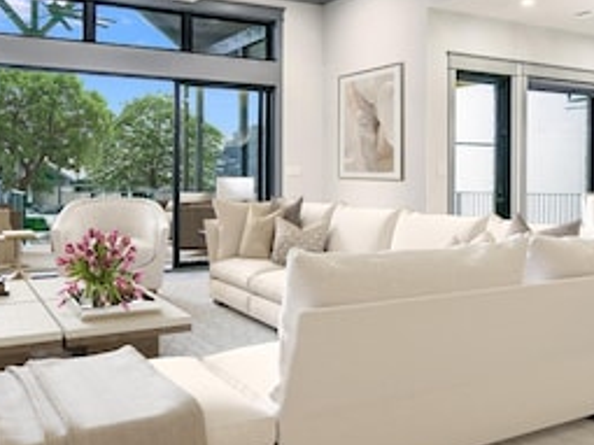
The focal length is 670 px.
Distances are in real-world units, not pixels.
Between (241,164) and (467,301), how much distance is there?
548cm

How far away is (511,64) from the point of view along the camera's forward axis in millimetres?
6944

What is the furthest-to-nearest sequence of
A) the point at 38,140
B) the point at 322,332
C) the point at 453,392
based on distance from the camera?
1. the point at 38,140
2. the point at 453,392
3. the point at 322,332

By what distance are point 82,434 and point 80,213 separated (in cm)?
396

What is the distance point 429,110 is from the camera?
625 centimetres

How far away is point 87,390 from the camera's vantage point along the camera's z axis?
2.15 metres

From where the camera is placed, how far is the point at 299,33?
24.9 ft

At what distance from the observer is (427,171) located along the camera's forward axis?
20.6 feet

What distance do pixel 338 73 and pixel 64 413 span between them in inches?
238

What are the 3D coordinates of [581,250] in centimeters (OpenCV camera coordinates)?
(117, 10, 276)

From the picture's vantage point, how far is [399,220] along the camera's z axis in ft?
15.1

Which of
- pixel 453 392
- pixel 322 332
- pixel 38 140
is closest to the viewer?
pixel 322 332

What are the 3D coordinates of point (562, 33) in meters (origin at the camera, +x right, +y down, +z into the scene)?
(3.06, -2.19, 7.47)

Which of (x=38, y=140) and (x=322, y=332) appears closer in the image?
(x=322, y=332)

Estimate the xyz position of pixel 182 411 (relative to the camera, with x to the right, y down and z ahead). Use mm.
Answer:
(-327, 531, 2002)

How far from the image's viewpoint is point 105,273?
3565mm

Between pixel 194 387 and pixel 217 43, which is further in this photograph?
pixel 217 43

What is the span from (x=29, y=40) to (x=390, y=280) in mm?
5281

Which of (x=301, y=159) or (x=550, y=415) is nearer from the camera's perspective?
(x=550, y=415)

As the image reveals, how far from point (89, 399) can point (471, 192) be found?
5.89 metres

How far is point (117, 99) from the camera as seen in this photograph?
23.3ft

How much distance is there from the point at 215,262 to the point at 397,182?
217 cm

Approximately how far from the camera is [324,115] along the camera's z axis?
7.73m
